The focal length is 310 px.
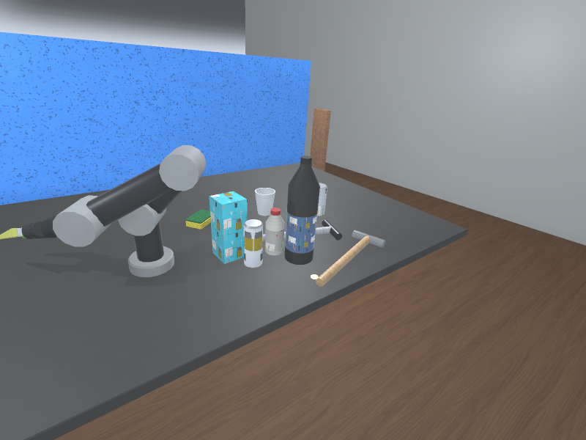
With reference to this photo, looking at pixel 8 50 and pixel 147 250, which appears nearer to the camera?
pixel 147 250

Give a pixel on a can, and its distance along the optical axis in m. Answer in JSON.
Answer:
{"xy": [253, 243], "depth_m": 0.840}

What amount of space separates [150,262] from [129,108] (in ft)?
2.626

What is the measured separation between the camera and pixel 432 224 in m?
1.224

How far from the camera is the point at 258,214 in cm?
120.9

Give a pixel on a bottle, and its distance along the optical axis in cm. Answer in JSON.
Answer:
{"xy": [274, 232], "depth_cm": 91.3}

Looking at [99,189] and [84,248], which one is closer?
[84,248]

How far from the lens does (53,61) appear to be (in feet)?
3.570

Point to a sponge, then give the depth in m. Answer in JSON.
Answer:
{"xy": [198, 219], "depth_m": 1.075}

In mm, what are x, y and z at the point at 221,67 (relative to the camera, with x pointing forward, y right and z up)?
(1436, -334, 710)

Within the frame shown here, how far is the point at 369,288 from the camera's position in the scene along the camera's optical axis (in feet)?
6.421

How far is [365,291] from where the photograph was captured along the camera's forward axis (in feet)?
6.325

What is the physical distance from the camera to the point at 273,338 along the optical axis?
1.548 m

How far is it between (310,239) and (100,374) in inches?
22.07

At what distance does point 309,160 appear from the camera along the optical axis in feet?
2.644

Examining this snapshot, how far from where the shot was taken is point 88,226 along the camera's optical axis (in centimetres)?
67.3

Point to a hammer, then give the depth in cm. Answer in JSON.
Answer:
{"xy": [349, 255], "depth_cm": 92.8}

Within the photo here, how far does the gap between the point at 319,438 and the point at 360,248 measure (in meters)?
0.743

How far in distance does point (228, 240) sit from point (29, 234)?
0.461 m

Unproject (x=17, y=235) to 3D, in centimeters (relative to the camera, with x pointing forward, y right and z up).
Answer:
(72.1, -64.5, -3.7)

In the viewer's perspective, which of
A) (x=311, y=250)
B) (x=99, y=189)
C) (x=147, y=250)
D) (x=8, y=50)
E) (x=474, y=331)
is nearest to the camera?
(x=147, y=250)
